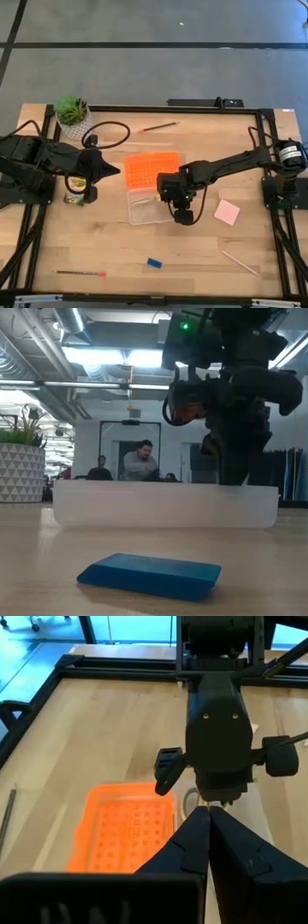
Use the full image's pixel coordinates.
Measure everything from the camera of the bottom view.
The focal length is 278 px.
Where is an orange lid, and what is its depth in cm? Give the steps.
Pixel: (124, 826)
Opposite edges: (77, 827), (174, 827)
Span in pixels = 174 - 77 = 97 px
Physical span: about 14.0 cm
Depth = focal length * physical span / span in pixels = 278 * 14.0 / 97 = 40.1 cm
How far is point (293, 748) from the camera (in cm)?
33.5
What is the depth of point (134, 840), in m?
0.410
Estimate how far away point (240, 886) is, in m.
0.063
